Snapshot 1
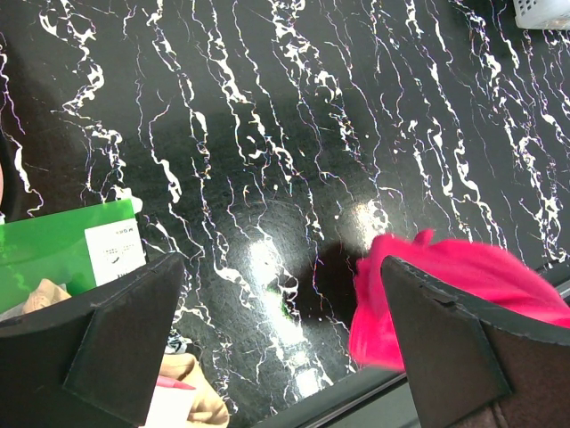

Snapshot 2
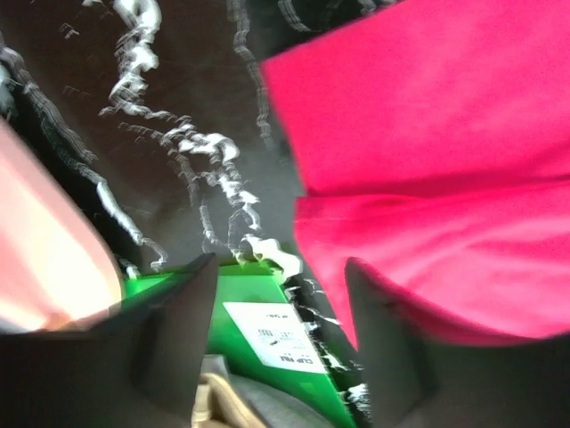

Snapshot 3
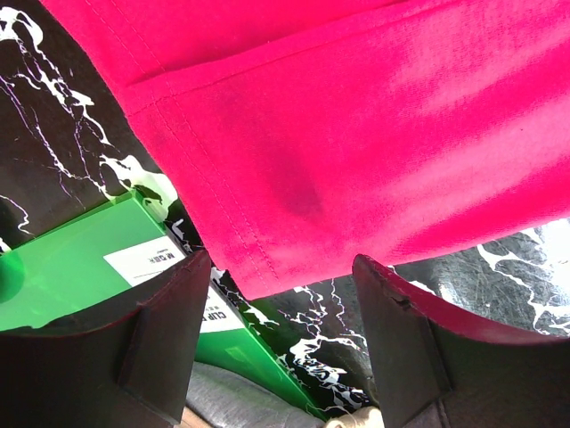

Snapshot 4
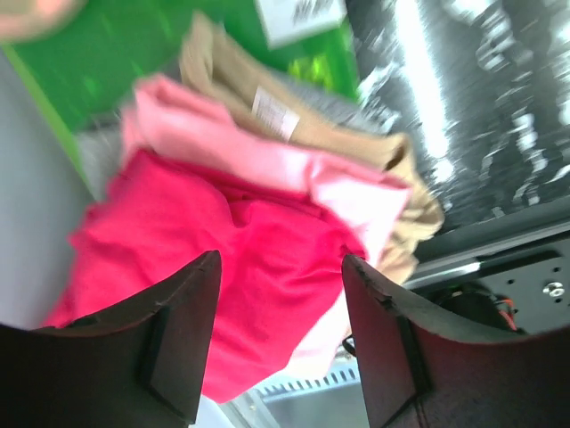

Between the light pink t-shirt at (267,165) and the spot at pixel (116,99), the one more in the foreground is the light pink t-shirt at (267,165).
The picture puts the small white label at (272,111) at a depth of 8.4 in.
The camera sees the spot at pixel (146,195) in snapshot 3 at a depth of 6.8 in.
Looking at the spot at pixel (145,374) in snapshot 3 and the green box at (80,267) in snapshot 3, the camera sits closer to the spot at pixel (145,374) in snapshot 3.
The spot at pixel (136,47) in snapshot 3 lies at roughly 4.9 in from the camera.
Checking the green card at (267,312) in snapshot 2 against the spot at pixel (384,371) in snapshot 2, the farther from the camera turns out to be the green card at (267,312) in snapshot 2.
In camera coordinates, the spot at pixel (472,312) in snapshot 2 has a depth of 7.2 in.
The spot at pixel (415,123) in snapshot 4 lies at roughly 10.7 in from the camera.
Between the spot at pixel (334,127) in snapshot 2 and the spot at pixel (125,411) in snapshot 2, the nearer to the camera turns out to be the spot at pixel (125,411) in snapshot 2.
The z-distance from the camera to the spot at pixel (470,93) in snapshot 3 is 4.4 in.
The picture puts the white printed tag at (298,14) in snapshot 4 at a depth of 9.0 in.
